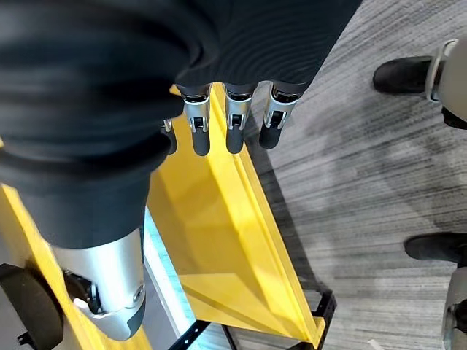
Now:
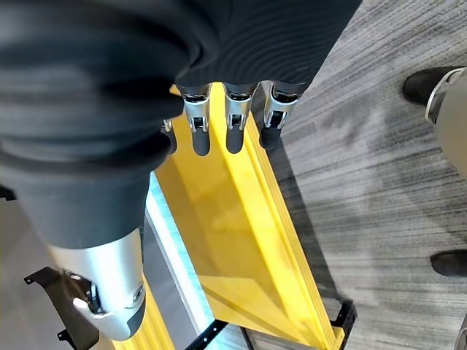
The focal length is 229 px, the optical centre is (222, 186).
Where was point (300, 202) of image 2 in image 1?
[280, 195]
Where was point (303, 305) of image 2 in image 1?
[285, 295]
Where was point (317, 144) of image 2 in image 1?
[294, 136]
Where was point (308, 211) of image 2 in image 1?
[287, 203]
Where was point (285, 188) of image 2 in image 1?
[265, 182]
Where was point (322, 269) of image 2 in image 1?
[302, 261]
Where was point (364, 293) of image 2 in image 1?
[342, 282]
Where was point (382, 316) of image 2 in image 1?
[361, 303]
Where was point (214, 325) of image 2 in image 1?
[195, 326]
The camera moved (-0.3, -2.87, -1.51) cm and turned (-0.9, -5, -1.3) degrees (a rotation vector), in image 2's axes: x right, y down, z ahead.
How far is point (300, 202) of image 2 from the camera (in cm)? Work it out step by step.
Same point in image 1: (280, 195)
Lens distortion: small
Corrected for the turn = (280, 195) rotated by (0.9, 5, 1.3) degrees = (302, 193)
Shift in y = 193 - 202 = -9 px, too small to triangulate
Depth by eye ≈ 73.6 cm
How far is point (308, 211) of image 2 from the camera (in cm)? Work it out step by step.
Same point in image 1: (287, 203)
Lens distortion: small
Corrected for the turn = (287, 203) rotated by (0.9, 5, 1.3) degrees = (309, 202)
Shift in y = 202 - 211 = -9 px, too small to triangulate
Depth by eye ≈ 72.8 cm
